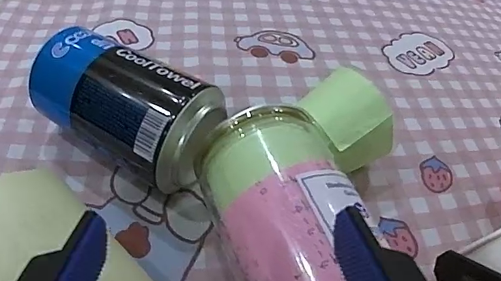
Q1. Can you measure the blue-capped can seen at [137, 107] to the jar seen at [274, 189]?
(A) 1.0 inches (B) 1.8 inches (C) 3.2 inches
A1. (C)

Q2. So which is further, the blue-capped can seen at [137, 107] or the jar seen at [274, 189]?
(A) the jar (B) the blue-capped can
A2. (B)

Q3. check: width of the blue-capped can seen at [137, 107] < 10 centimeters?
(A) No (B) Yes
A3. (B)

